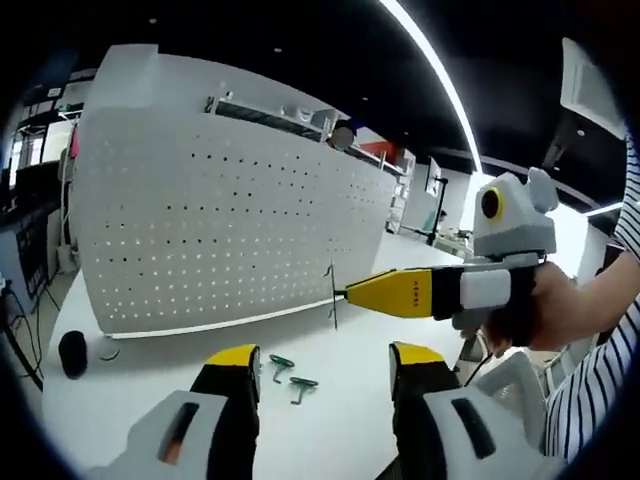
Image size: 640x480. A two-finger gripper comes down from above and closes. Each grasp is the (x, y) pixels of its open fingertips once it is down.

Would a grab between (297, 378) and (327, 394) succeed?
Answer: No

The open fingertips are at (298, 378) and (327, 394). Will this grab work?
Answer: No

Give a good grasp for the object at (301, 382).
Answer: [[284, 381], [321, 386]]

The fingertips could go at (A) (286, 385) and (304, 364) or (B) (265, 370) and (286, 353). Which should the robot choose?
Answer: B

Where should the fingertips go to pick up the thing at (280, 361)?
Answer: [[276, 375], [286, 354]]

